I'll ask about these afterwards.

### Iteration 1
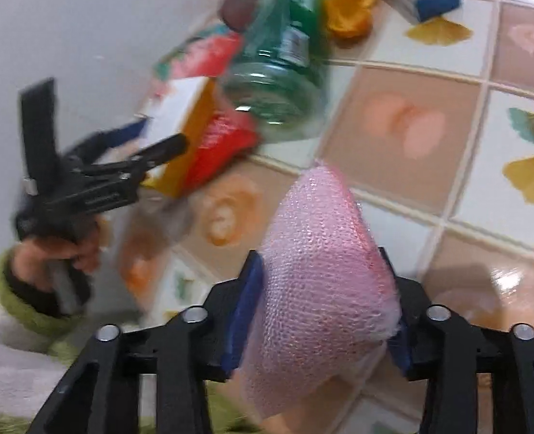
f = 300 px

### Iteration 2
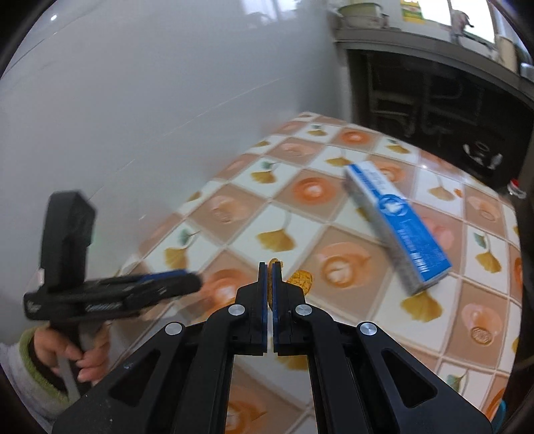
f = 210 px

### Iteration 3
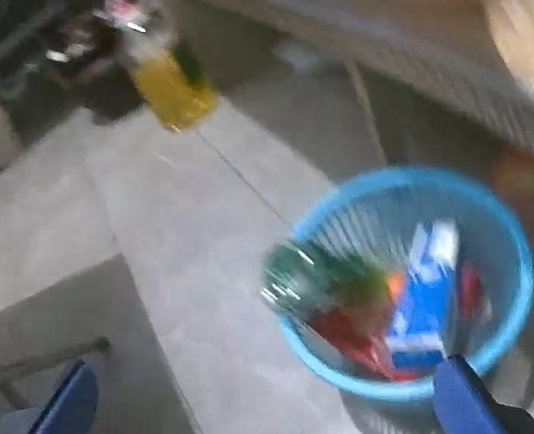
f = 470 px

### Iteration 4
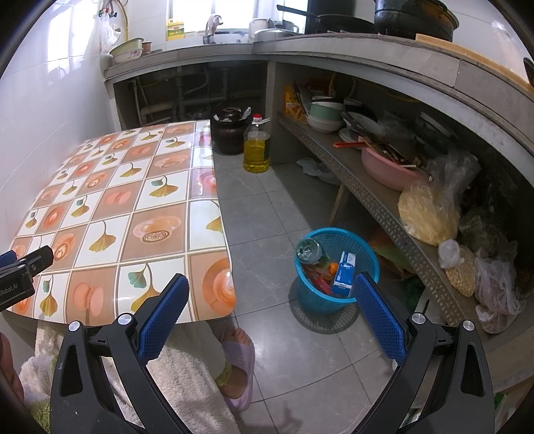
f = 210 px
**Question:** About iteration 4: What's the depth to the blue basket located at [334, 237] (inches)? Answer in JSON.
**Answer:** {"value_in": 25.5}

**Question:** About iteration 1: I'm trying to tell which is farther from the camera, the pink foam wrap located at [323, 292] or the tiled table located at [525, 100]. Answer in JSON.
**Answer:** {"value": "tiled table"}

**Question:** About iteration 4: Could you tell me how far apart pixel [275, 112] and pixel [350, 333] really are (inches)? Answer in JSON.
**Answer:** {"value_in": 43.5}

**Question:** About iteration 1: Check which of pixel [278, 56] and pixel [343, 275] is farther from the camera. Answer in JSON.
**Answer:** {"value": "pixel [278, 56]"}

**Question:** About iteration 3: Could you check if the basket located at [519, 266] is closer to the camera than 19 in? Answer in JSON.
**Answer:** {"value": true}

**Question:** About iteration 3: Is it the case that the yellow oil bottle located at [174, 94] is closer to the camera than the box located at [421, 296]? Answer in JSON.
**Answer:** {"value": false}

